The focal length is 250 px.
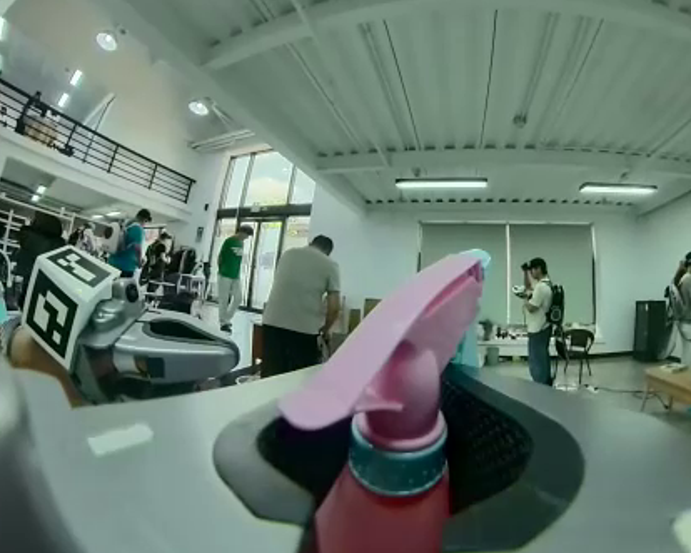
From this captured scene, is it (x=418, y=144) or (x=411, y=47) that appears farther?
(x=418, y=144)

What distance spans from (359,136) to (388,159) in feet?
1.518

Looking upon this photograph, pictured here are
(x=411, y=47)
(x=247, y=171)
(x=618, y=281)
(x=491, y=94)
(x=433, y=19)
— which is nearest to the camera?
(x=433, y=19)

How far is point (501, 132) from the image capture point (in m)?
2.086

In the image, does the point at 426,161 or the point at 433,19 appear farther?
the point at 426,161

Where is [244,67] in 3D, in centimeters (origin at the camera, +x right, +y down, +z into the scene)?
(-99.1, -178.3, 179.8)

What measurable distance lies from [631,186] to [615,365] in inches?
111.75

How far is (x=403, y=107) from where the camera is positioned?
6.795 ft

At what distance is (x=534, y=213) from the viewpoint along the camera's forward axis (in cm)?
377.0

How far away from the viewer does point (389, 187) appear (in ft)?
13.994

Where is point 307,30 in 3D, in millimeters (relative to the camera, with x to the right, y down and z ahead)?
(-319, -1499, 1178)

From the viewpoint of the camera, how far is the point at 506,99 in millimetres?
1611

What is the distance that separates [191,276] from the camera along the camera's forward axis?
6499mm

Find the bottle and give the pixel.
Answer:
[378,517]

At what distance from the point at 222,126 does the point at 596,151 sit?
30.030ft

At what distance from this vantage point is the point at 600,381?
2.199 metres

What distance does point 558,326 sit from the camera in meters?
2.220

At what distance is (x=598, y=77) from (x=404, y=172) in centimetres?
273.9
